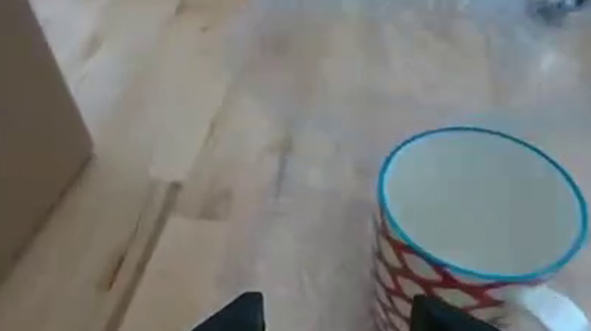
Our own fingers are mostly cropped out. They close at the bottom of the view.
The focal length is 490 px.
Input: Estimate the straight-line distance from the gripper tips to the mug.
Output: ~12 centimeters
